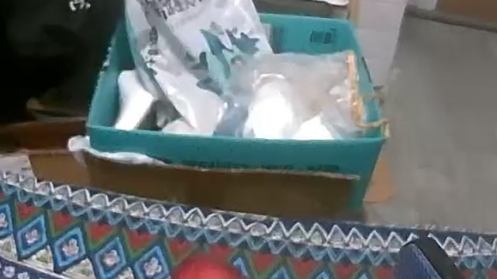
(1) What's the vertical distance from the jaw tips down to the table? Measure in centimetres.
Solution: I'd estimate 27.1 cm.
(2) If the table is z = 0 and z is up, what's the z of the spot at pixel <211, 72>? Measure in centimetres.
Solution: Its height is 1.6 cm.
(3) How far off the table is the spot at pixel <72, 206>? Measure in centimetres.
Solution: It's 1.7 cm up.
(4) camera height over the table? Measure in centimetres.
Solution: It's 37.7 cm up.
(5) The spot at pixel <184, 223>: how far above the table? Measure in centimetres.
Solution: Its height is 2.1 cm.
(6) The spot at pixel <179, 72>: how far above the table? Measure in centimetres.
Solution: Its height is 0.0 cm.
